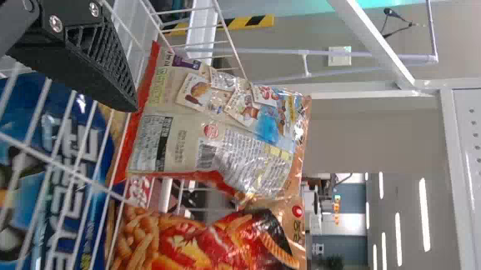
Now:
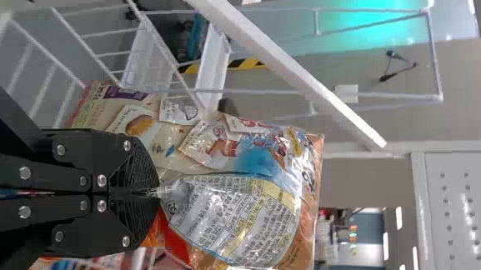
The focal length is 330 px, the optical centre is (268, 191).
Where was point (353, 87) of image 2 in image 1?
[346, 48]
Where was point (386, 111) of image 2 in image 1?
[380, 73]
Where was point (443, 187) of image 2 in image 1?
[472, 122]
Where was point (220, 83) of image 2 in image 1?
[210, 44]
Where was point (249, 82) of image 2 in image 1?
[240, 44]
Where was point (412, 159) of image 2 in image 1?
[441, 95]
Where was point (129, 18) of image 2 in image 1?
out of view
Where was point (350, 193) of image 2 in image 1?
[341, 158]
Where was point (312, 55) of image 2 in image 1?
[304, 15]
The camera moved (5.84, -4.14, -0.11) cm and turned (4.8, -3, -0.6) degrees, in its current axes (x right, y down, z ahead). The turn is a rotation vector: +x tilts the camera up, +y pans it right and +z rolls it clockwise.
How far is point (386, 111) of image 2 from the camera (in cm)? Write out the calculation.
In image 1: (380, 73)
Lens distortion: small
Corrected for the turn = (380, 73) rotated by (-4.8, 3, 0.6) degrees = (398, 103)
Disparity in x = 398 − 386 = 12 px
Pixels from centre = 398 − 268 = 130 px
Depth = (focal length × move right − pixels from centre × move ahead) ÷ disparity = (330 × 5.84 − 130 × (-0.11)) ÷ 12 = (1927.2 − (-14.3)) ÷ 12 = 1941.5 ÷ 12 = 161.8 cm
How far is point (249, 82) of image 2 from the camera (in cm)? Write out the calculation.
In image 1: (240, 44)
Lens distortion: small
Corrected for the turn = (240, 44) rotated by (-4.8, 3, 0.6) degrees = (259, 76)
Disparity in x = 259 − 249 = 10 px
Pixels from centre = 259 − 268 = -9 px
Depth = (focal length × move right − pixels from centre × move ahead) ÷ disparity = (330 × 5.84 − (-9) × (-0.11)) ÷ 10 = (1927.2 − 0.99) ÷ 10 = 1926.21 ÷ 10 = 192.6 cm
